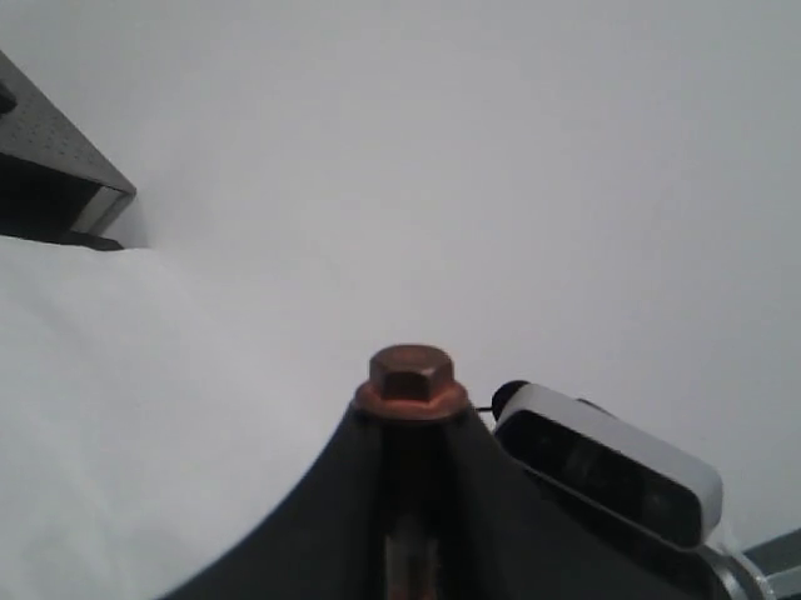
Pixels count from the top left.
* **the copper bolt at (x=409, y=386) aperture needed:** 0.016 m
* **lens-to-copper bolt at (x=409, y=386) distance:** 0.103 m
